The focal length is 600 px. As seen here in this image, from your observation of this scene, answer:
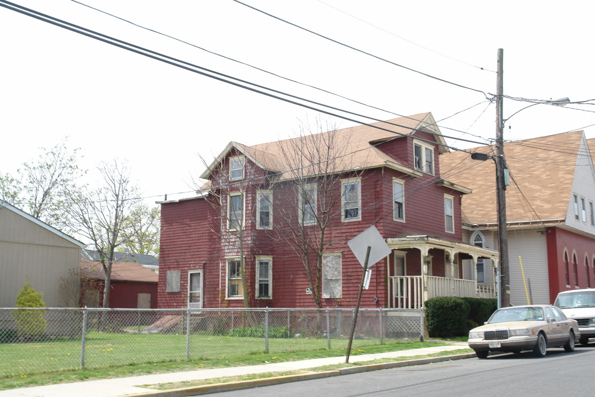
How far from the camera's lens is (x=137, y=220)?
36.5m

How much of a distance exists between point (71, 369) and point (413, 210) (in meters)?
18.4

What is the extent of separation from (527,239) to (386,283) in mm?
10832

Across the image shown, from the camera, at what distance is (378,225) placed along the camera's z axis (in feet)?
81.6

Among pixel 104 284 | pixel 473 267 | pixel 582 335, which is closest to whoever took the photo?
pixel 582 335

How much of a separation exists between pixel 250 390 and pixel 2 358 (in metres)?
6.91

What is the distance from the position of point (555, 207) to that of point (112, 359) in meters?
24.7

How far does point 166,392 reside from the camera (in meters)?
9.70

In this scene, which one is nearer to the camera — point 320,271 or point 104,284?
point 320,271

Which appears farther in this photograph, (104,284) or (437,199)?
(104,284)

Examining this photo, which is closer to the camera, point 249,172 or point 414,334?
point 414,334

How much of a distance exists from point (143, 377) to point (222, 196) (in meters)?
17.1

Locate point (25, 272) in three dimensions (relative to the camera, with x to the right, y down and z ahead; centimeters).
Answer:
(-1064, 290, 2353)

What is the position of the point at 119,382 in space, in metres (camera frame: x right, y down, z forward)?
(-3.13, 3.23, 10.55)

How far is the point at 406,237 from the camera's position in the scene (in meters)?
24.0

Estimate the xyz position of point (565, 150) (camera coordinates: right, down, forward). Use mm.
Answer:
(15212, -2705, 34125)

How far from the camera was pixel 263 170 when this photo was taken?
2698 centimetres

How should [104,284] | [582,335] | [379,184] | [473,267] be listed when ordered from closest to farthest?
[582,335], [379,184], [473,267], [104,284]

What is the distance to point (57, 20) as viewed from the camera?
33.2 ft

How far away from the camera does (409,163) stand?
2681 centimetres

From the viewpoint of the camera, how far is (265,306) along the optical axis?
89.5 feet

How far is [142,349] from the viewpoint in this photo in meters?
16.4

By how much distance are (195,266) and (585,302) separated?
17.3m
